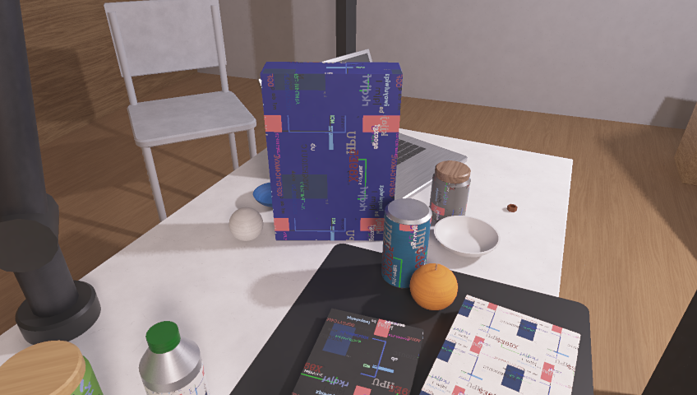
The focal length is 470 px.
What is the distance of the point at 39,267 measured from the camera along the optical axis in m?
0.546

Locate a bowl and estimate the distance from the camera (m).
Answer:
(467, 235), 0.802 m

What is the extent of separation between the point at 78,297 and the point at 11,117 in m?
0.263

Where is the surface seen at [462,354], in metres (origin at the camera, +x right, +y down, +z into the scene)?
(0.136, 0.188, 0.559)

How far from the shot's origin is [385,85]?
653mm

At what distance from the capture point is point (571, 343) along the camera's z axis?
0.574 m

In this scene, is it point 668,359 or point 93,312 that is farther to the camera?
point 668,359

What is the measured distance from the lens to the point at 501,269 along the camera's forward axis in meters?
0.732

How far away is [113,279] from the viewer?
0.707 m

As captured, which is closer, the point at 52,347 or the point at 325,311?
the point at 52,347

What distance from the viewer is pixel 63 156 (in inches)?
99.81

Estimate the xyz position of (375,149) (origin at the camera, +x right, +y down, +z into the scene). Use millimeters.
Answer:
(40, -73, 704)

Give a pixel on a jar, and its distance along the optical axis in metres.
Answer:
(450, 189), 0.795 metres

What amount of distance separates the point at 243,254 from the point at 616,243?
1.701 m

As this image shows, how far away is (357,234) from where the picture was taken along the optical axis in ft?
2.582

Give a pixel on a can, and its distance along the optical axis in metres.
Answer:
(404,240), 0.643 metres

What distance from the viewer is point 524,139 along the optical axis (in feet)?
9.080

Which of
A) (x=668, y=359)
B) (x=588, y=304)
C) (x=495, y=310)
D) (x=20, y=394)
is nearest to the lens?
(x=20, y=394)

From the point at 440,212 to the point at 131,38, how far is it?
154.8 cm

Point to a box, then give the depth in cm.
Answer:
[331,146], 70.2 cm

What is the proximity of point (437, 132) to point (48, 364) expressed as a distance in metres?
2.627
